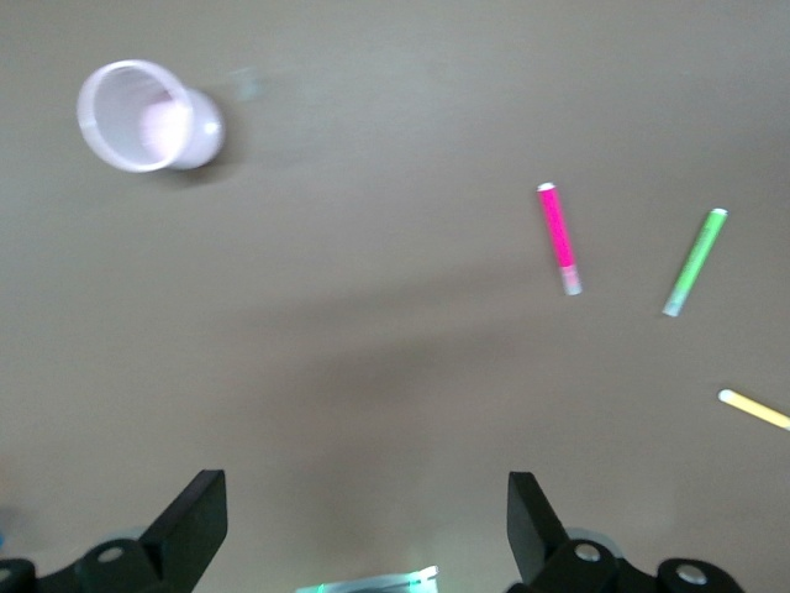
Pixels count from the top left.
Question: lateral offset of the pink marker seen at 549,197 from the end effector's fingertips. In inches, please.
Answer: 6.9 to the right

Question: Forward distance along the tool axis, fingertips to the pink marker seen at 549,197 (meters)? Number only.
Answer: 0.374

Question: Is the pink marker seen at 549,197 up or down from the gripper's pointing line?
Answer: up

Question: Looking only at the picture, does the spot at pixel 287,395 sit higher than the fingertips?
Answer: yes

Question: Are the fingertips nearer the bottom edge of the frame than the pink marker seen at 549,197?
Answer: yes

